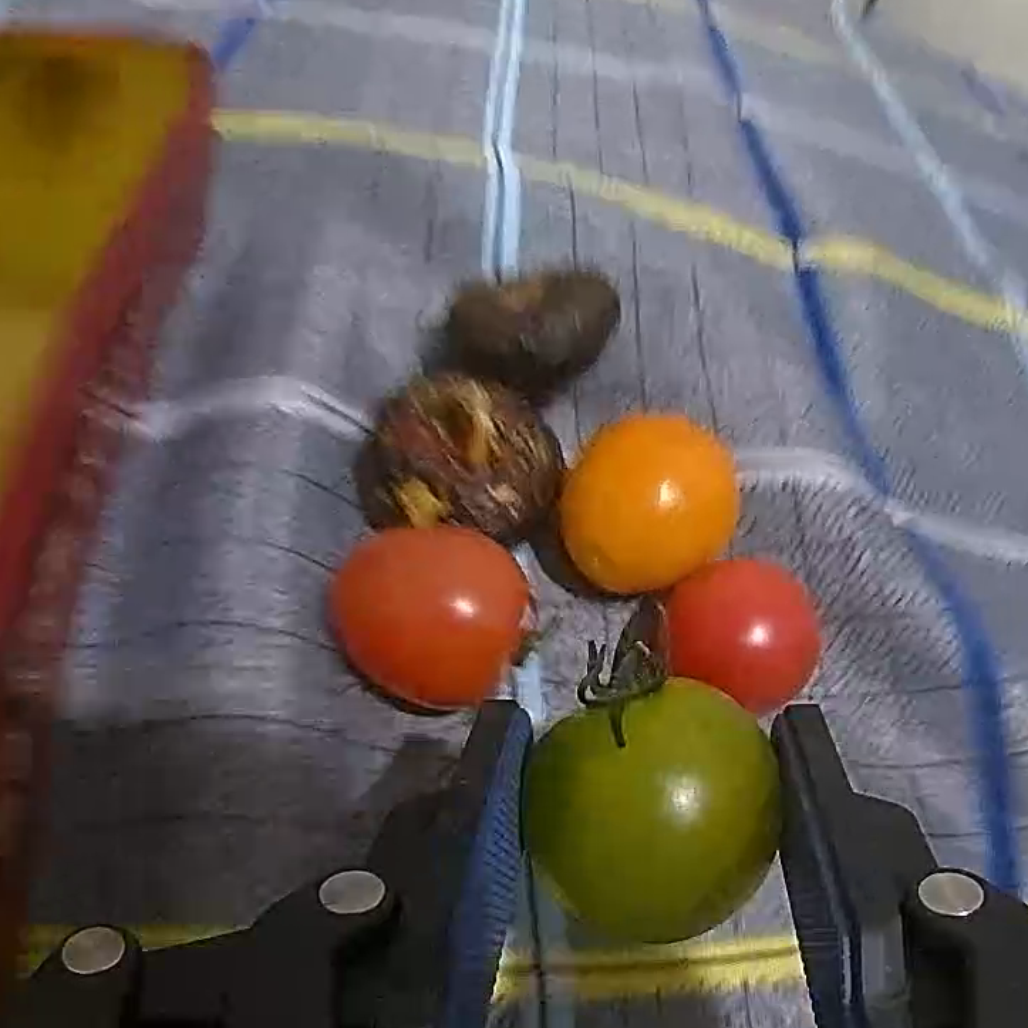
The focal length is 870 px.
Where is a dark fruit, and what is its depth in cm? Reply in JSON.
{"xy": [457, 451], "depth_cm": 16.2}
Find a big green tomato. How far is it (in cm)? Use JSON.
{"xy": [646, 836], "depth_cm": 10.0}
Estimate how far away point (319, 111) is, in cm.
24.6
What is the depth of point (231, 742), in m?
0.13
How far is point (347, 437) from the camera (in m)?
0.18
